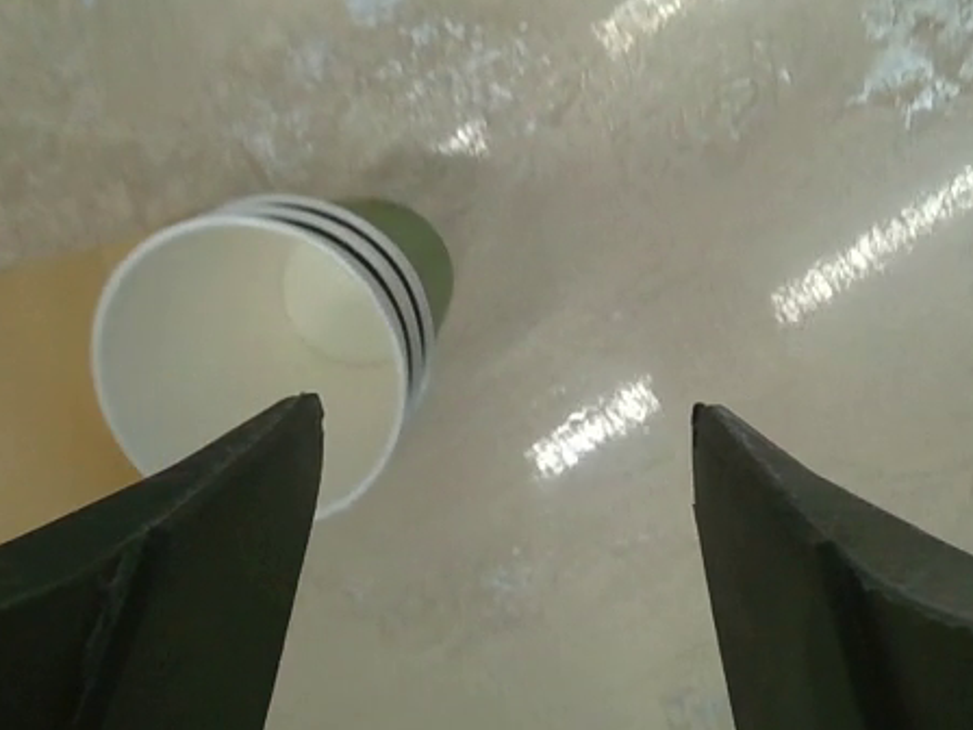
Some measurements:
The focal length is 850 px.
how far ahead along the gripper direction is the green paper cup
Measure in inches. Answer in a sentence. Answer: Along the tool axis, the green paper cup sits beyond the tool tip by 3.6 inches.
